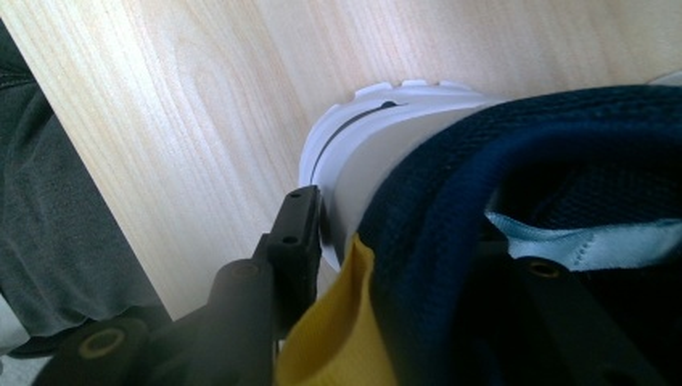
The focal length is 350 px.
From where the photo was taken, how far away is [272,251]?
7.5 centimetres

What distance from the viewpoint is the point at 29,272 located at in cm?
27.0

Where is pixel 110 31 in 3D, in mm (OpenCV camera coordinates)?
(-99, -69, 149)

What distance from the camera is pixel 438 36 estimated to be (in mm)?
134

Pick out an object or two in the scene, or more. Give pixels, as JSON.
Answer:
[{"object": "navy collar", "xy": [451, 161]}]

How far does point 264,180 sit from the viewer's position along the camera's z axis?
0.157m

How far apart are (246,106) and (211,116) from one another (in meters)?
0.017

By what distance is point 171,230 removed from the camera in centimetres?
17.0

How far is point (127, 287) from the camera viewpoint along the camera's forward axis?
0.979 feet

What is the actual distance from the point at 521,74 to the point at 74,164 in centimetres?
30.4

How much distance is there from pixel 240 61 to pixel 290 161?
0.046 metres

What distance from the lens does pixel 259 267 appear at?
72 millimetres

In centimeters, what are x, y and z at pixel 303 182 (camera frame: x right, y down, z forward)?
(-1.6, -0.4, 15.2)

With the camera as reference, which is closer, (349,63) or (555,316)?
(555,316)

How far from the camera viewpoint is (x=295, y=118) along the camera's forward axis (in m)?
0.148

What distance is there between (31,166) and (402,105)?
0.293 meters

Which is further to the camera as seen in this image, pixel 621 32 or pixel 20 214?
pixel 20 214

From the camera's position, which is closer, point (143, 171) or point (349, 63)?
point (349, 63)
